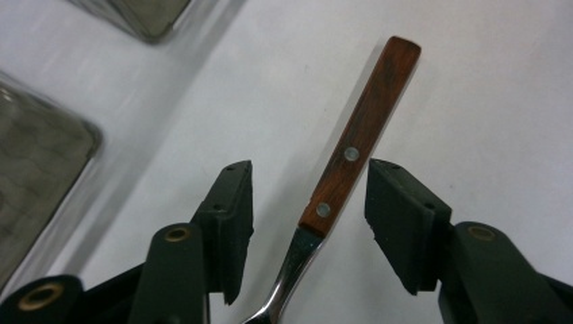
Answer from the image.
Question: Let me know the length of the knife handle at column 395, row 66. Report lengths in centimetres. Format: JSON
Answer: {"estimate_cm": 9.6}

